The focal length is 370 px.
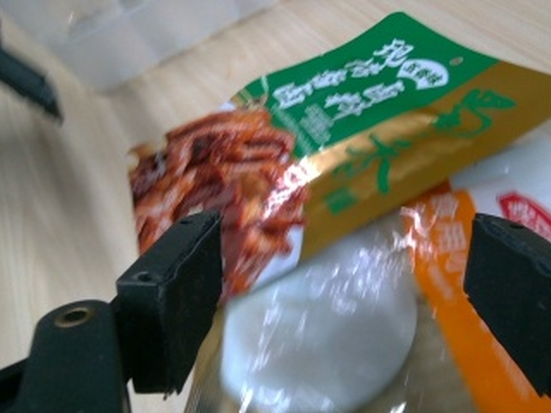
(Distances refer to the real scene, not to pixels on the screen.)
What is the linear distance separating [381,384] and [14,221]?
0.836 ft

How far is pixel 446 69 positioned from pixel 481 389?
18.0 cm

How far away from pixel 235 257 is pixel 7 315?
15.0cm

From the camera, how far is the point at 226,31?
319 mm

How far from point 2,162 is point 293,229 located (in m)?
0.247

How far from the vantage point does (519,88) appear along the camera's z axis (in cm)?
18.4

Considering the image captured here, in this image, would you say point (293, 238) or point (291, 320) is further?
point (293, 238)

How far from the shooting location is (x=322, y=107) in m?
0.227

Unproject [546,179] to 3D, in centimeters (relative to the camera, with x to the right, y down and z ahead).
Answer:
(13.4, -1.3, 17.3)

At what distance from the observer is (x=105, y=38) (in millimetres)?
270

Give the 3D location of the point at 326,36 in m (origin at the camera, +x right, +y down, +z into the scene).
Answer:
(0.040, -0.133, 0.289)

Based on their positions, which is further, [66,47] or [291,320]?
[66,47]

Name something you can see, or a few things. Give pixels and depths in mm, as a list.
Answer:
- white disc (331, 336): 142 mm

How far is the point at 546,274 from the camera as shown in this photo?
0.215 ft

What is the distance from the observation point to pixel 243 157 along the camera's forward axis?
0.714 ft

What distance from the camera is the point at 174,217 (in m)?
0.203

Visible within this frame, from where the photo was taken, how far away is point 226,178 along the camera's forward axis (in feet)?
0.682

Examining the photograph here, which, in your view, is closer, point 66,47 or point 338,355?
point 338,355
